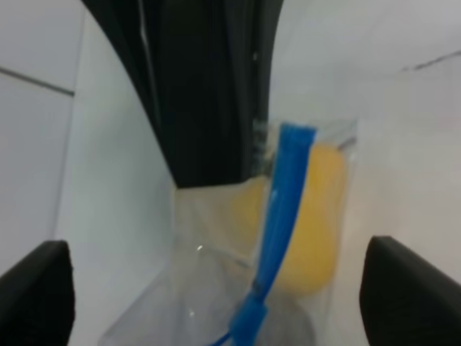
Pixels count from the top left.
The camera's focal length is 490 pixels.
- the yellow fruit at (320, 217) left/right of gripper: Right.
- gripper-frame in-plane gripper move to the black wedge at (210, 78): 0cm left / 4cm up.
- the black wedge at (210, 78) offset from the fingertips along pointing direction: 2cm.
